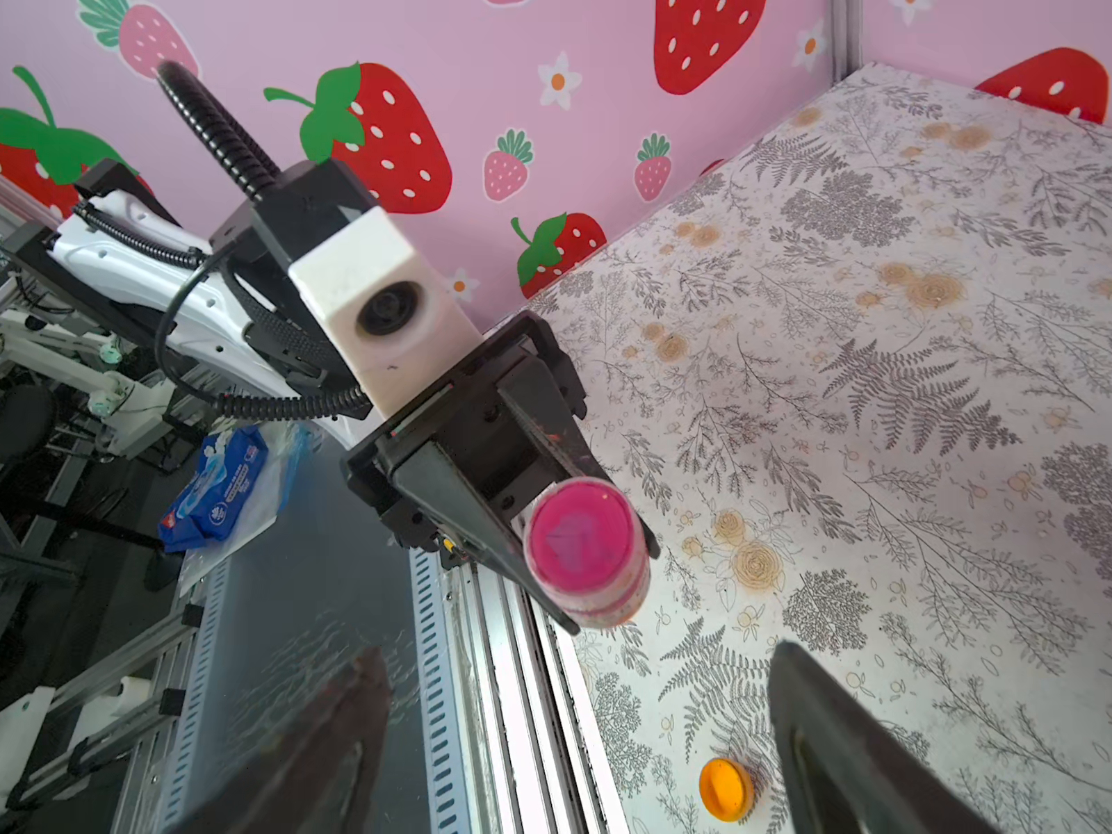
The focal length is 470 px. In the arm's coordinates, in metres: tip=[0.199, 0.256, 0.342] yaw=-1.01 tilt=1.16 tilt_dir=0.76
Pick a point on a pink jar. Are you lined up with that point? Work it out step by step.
Pink jar: pixel (584, 543)
Going straight down, the gripper lands at: (768, 760)
Gap right in the picture ≈ -0.004 m
Gap up in the picture ≈ 0.032 m
Picture right, in the arm's axes = (cos(yaw), sin(yaw)) = (cos(-1.01), sin(-1.01)) = (0.532, -0.847)
Picture up, in the arm's axes = (-sin(yaw), cos(yaw)) = (0.847, 0.532)
Move = gap right * picture right + gap up * picture up = -0.004 * (0.532, -0.847) + 0.032 * (0.847, 0.532) = (0.025, 0.020) m
New position = tip + move = (0.199, 0.256) + (0.025, 0.020) = (0.224, 0.276) m
Length of the move = sqrt(0.025^2 + 0.020^2) = 0.032 m
Lined up (within 0.02 m)? 0.032 >= 0.02, so no
